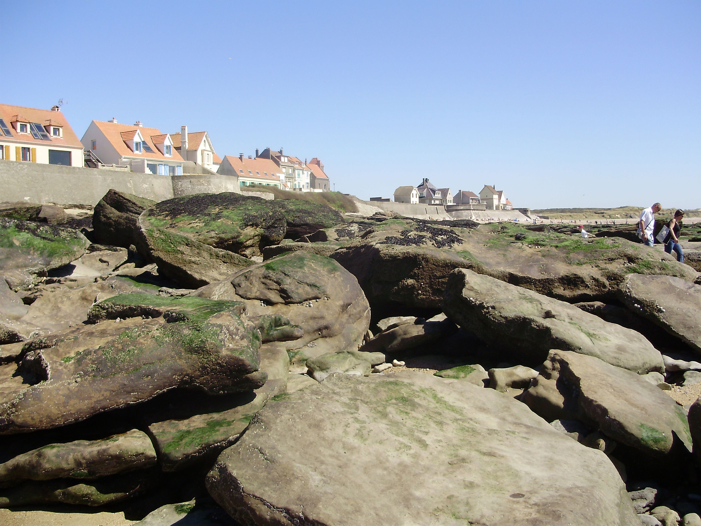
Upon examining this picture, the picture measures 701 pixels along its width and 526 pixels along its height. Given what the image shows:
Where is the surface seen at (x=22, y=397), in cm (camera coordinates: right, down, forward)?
(-212, 87, 325)

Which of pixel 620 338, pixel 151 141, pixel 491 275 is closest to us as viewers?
pixel 620 338

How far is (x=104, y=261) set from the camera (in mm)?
9047

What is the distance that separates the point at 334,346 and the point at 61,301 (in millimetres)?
3154

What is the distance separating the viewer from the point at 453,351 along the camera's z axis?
19.0ft

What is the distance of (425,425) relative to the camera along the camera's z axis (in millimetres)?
3154

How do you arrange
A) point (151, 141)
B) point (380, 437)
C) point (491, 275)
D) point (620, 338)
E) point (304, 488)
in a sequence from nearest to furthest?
point (304, 488) < point (380, 437) < point (620, 338) < point (491, 275) < point (151, 141)

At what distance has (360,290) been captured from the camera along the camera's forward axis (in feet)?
20.7

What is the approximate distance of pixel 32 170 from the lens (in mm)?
18750

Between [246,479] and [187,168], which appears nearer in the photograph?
[246,479]

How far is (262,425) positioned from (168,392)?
1151mm

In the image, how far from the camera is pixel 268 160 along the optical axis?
2689 inches

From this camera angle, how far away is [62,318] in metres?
5.41

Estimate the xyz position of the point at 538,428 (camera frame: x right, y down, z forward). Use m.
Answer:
(1.25, 1.10, 3.35)

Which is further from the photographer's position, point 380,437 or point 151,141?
point 151,141

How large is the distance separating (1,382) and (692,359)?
637 centimetres

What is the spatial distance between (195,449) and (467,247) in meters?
5.04

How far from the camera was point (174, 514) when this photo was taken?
10.4ft

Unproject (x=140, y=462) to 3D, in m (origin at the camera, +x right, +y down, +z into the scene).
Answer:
(-1.40, 1.33, 3.37)

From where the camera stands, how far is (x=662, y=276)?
6.02 m

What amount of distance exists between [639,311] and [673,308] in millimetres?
333

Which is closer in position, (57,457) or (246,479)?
(246,479)

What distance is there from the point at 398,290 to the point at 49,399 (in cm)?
430
